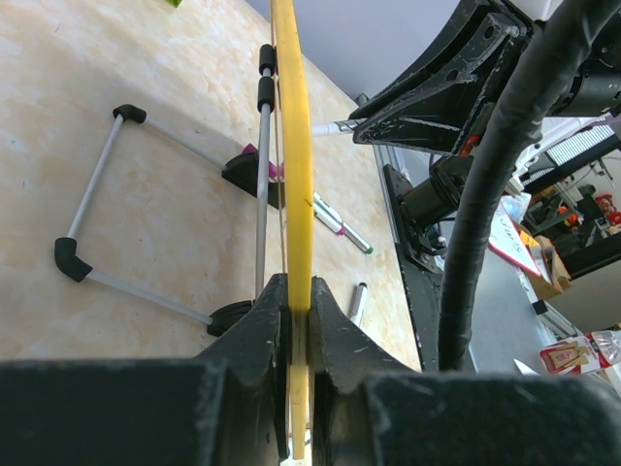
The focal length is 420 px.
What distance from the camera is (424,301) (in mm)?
535

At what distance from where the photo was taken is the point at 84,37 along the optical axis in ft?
1.084

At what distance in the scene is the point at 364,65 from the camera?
0.785m

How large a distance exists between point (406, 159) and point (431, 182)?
8.73 inches

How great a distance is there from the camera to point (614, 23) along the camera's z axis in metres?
0.277

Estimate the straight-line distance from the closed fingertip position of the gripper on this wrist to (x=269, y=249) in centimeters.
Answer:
21.3

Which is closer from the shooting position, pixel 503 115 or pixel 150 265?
pixel 503 115

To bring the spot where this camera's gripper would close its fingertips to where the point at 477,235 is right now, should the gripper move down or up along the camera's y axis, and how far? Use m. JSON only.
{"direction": "up", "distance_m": 0.019}

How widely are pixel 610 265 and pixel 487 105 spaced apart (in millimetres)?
2261

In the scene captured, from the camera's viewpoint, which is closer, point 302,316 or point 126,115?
point 302,316

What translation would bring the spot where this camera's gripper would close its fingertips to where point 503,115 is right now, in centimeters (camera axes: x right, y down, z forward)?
(4.4, -4.4, -6.2)

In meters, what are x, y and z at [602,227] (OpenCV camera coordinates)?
(1.553, -0.028, 2.260)

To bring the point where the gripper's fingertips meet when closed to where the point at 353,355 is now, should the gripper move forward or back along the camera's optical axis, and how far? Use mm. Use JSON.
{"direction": "back", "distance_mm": 65}

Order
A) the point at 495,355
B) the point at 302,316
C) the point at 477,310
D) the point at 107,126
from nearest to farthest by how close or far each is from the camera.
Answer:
the point at 302,316 → the point at 107,126 → the point at 495,355 → the point at 477,310

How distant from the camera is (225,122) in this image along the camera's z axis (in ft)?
1.371

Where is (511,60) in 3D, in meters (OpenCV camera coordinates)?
(0.134, -0.114, 0.280)

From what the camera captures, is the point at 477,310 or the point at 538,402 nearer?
the point at 538,402

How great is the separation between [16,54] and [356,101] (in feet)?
2.123

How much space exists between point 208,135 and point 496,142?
332 mm

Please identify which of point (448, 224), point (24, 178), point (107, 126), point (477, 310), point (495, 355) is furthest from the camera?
point (448, 224)

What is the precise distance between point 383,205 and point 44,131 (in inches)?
17.75

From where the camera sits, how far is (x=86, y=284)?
8.95 inches

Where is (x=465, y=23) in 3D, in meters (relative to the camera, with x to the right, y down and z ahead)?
(0.105, -0.143, 0.287)

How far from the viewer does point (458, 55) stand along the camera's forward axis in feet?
0.941

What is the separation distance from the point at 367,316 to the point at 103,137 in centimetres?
28.5

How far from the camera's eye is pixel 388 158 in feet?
2.402

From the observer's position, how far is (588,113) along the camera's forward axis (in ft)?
1.087
